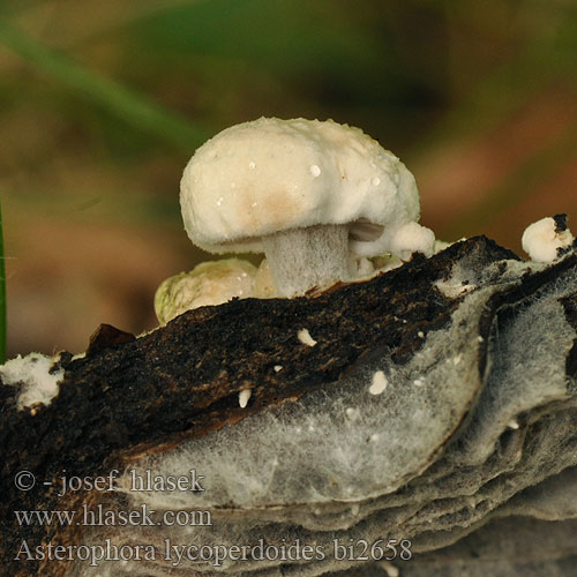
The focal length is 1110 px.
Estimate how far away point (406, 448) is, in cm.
6.3
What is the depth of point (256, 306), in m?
0.067
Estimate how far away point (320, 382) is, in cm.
6.6
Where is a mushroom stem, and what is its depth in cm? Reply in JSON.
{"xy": [307, 257], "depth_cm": 7.2}
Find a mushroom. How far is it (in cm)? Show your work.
Position in the image: (300, 199)
Edge pixels: (182, 182), (432, 233)
Size in the image = √((432 − 182)² + (233 − 182)²) = 255 px
Actual size ≈ 1.6 cm
Distance from the camera = focal length × actual size ÷ size in the image = 1110 × 1.6 ÷ 255 = 7.0 cm
